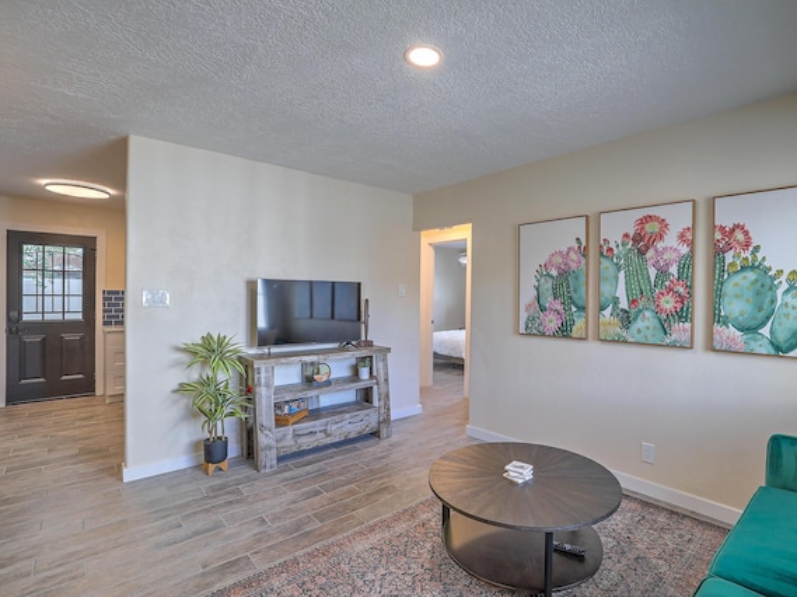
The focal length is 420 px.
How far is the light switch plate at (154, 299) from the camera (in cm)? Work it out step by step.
Opposite edges: (142, 298), (170, 298)
Actual span ≈ 21.3 cm
Apparent span = 170 − 142 = 28 px
Distance = focal length × actual span ÷ apparent span = 420 × 21.3 ÷ 28 = 319.5 cm
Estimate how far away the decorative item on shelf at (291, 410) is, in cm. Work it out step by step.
Opposite edges: (274, 412), (308, 412)
Actual span ≈ 28.2 cm
Apparent span = 308 − 274 = 34 px
Distance = focal length × actual span ÷ apparent span = 420 × 28.2 ÷ 34 = 348.4 cm
